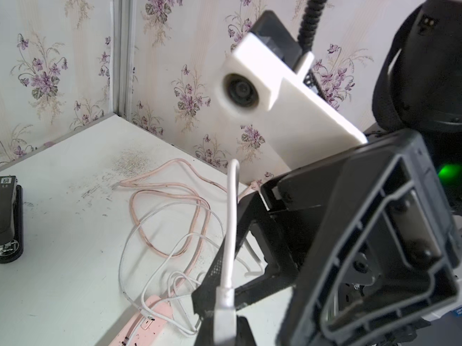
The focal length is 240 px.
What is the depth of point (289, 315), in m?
0.077
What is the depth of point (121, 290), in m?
0.392
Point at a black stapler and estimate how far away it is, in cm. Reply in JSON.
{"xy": [5, 212], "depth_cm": 35.8}
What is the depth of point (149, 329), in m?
0.342
